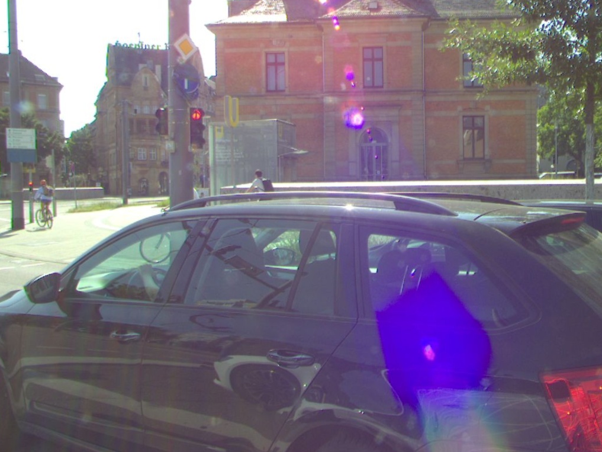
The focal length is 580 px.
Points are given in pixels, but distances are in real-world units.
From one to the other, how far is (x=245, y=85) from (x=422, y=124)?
1137 cm

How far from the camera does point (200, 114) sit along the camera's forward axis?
12.1 metres

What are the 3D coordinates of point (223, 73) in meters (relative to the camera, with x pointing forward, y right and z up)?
(37.13, -4.78, 9.25)

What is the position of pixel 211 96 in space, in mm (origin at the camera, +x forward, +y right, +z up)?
(37061, -5440, 7741)

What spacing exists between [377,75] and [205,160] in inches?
784

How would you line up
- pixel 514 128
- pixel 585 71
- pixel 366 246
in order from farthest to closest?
pixel 514 128, pixel 585 71, pixel 366 246

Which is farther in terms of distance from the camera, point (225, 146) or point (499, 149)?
point (499, 149)

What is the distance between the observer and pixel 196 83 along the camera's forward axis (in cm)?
1223

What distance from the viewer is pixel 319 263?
335 centimetres

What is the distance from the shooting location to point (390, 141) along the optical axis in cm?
3473

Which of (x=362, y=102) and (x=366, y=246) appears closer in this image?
(x=366, y=246)

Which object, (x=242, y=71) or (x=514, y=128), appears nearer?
(x=514, y=128)

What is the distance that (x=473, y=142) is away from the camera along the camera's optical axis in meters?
34.8

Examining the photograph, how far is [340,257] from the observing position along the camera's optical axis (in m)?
3.91

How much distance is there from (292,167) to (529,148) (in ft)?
49.4

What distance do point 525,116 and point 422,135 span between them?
6.46 m

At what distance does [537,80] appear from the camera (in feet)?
25.2

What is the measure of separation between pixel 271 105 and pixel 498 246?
117 ft

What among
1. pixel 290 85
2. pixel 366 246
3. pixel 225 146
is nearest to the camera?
pixel 366 246

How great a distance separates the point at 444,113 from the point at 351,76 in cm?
612

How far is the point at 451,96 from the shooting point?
113 feet

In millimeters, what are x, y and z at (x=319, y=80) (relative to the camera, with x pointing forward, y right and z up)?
(36100, 1203, 8747)

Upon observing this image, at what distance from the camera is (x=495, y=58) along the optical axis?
8.04 m
